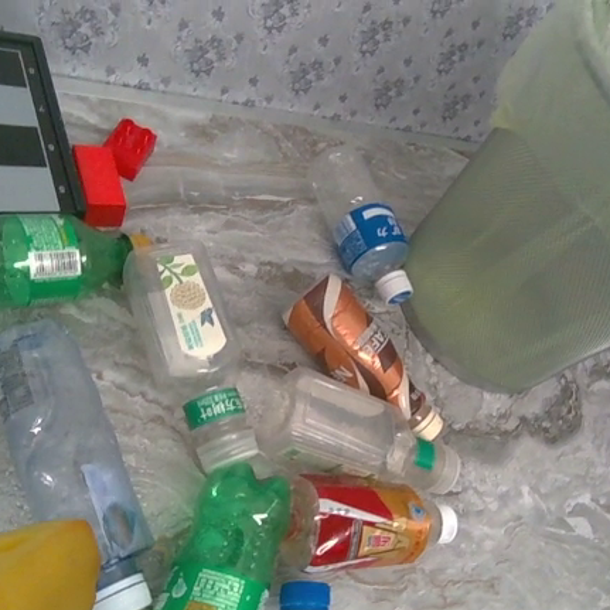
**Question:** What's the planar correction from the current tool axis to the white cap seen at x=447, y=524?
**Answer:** right: 2.3 in; down: 9.3 in

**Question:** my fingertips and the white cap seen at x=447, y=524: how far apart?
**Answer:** 13.8 in

